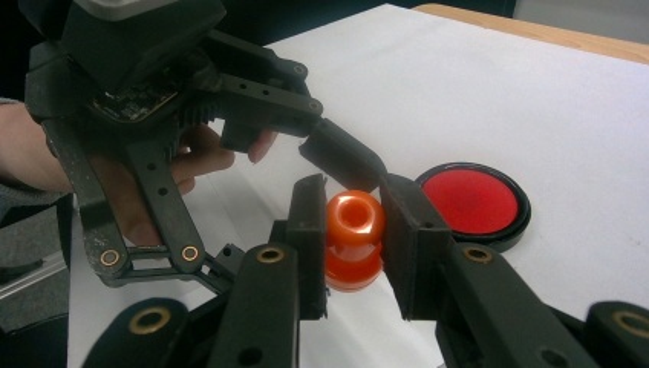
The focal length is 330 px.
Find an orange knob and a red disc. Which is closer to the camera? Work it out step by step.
Orange knob: pixel (354, 210), depth ≈ 9.5 cm
Red disc: pixel (472, 198), depth ≈ 19.9 cm
Comparison: 9.5 < 19.9
Answer: orange knob
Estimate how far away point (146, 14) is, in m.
0.090
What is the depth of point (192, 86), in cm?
12.3
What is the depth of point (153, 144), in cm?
11.4
